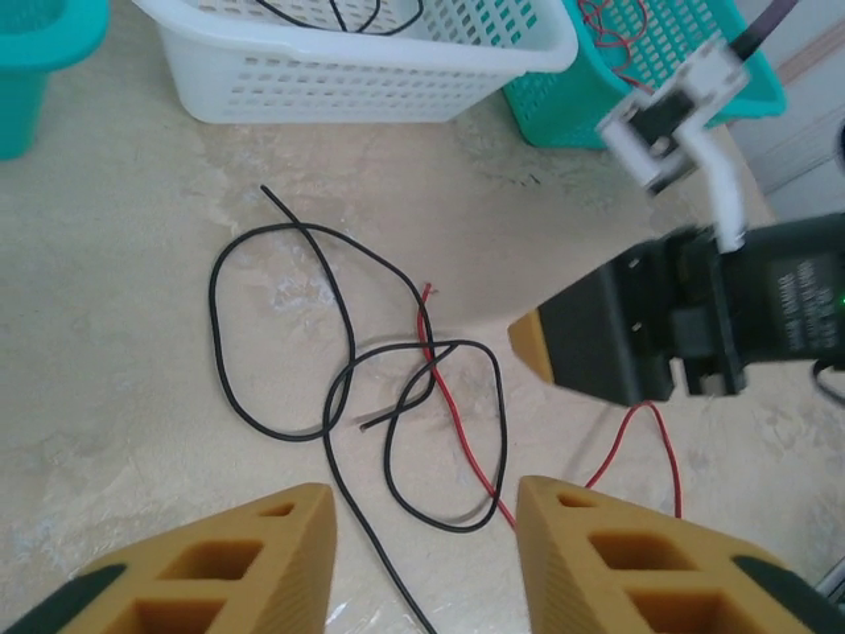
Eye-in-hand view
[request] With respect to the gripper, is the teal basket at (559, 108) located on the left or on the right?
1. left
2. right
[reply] 2.
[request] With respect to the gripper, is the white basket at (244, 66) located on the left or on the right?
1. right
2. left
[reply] 2.
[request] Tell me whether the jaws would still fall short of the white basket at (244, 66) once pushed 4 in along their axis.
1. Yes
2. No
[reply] 1.
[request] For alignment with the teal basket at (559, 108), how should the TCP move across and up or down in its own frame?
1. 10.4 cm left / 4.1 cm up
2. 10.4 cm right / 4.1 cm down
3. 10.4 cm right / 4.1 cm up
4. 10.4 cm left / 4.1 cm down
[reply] 3.
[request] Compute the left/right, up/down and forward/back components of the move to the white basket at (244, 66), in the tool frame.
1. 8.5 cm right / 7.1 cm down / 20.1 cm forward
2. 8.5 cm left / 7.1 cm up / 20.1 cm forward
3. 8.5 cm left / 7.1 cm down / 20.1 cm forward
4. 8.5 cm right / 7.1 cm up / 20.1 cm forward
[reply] 2.
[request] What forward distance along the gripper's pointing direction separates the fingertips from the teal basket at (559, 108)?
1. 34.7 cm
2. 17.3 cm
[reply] 1.
